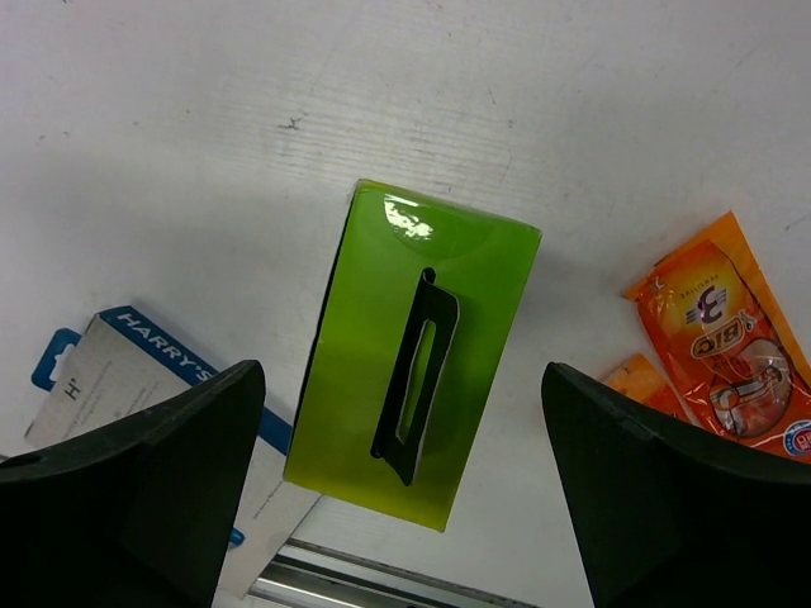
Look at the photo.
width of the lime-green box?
Approx. 2.1 in.
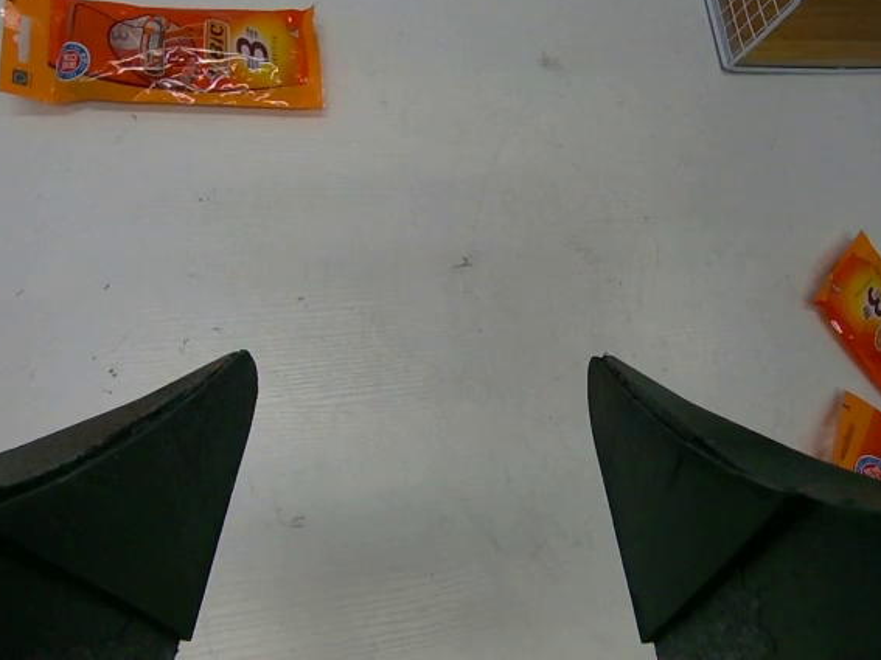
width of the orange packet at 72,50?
Approx. 2.4 in.
